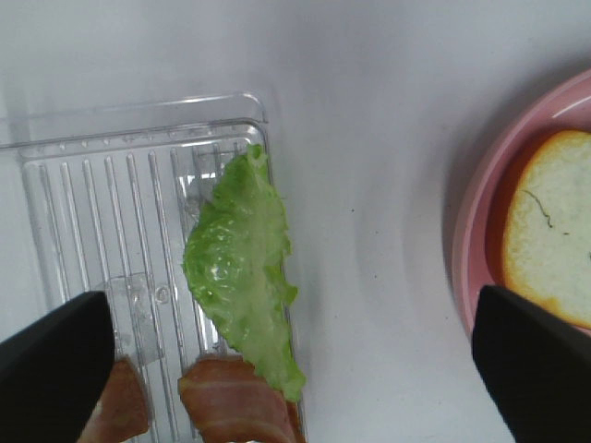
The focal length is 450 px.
Q1. From the camera's spot, on which side of the green lettuce leaf at [236, 248] should I tell someone to look for the white bread slice at [547, 233], left or right?
A1. right

Q2. Would a gripper starting at the left edge of the image have less or more risk of hitting the plate at [565, 108] than one at the right edge?
A2. less

Q3. Which way does the white bread slice at [547, 233] travel if it's shoved outward, away from the photo's middle, left or right?
A3. right

